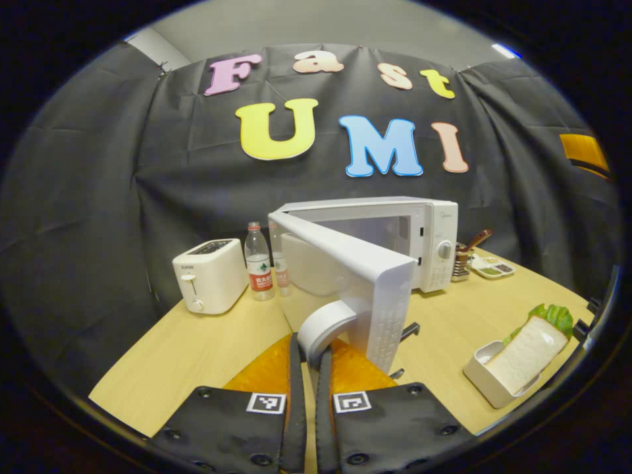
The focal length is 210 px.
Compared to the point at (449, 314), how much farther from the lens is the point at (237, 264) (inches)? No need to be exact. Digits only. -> 8
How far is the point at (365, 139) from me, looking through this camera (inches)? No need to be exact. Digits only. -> 32
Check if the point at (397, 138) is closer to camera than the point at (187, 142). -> no
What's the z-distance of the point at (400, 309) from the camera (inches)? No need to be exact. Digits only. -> 5
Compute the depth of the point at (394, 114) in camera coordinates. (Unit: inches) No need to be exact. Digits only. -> 31
